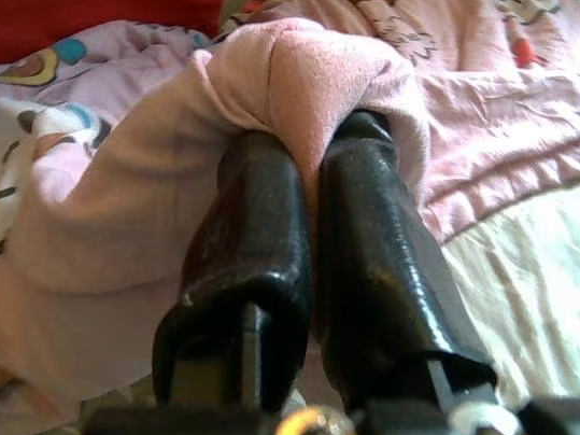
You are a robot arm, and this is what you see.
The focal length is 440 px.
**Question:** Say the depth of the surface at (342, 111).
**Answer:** Roughly 0.077 meters

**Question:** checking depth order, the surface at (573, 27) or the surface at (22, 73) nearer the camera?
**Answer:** The surface at (22, 73)

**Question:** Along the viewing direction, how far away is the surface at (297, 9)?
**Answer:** Roughly 0.680 meters

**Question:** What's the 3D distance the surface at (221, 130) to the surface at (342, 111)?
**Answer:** Roughly 0.027 meters

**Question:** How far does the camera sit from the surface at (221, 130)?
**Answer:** Roughly 0.089 meters

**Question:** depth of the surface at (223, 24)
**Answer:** Roughly 0.757 meters

